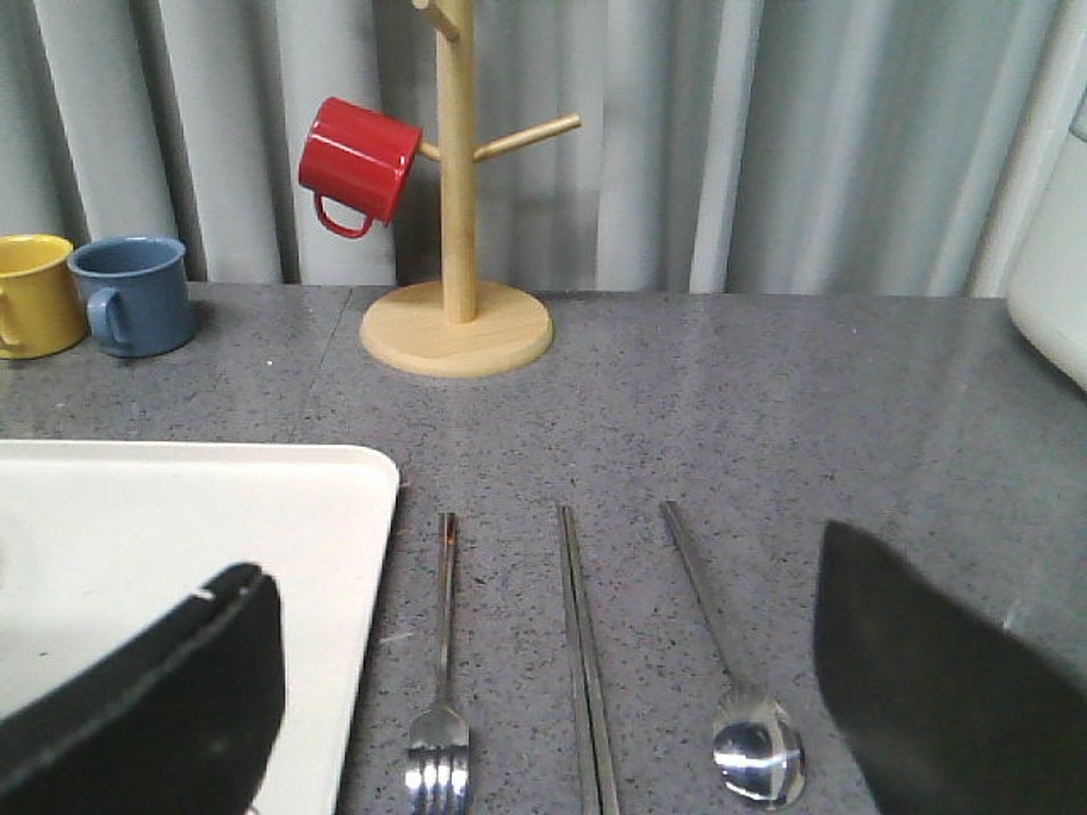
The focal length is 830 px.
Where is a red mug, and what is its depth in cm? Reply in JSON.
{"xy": [359, 162], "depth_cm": 56.6}
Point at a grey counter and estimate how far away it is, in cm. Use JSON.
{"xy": [816, 427], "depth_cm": 55.7}
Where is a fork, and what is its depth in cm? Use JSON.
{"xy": [444, 681], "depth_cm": 36.9}
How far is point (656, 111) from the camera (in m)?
0.663
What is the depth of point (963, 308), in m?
0.728
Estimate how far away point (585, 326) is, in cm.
67.3
